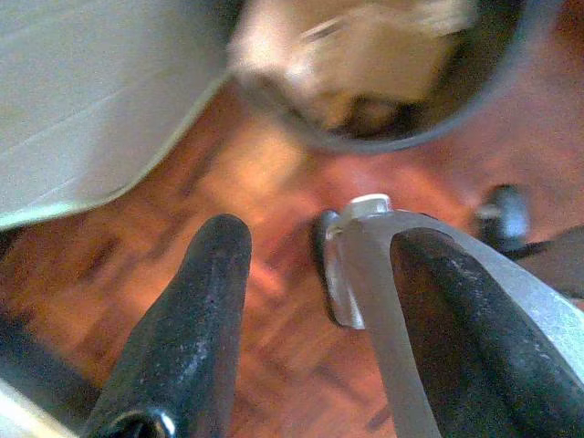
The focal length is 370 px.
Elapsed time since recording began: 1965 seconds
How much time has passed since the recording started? 1965 seconds have passed since the recording began.
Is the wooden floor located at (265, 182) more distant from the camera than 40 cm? yes
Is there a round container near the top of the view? Yes, there is.
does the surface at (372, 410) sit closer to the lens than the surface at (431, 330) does no
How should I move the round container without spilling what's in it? Keep it upright and hold it steadily by its sides or rim.
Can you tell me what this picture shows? A blurry downward view past dark gripper fingers shows a reddish-brown patterned floor, a round dark container with crumpled brownish contents, and a pale panel at the upper left.
